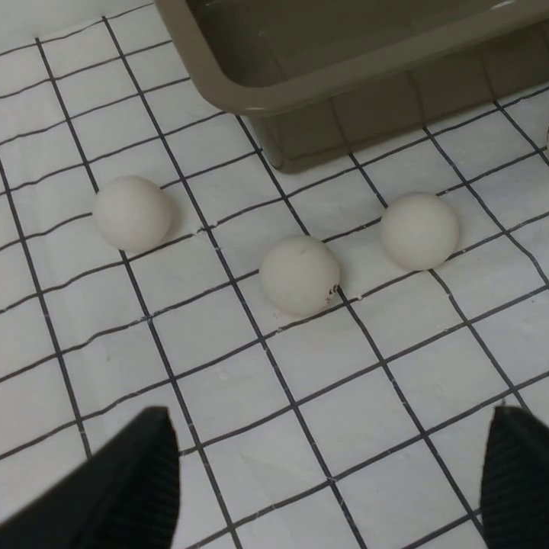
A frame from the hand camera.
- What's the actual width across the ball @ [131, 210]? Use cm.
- 4.1 cm.
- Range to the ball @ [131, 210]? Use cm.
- 36.0 cm.
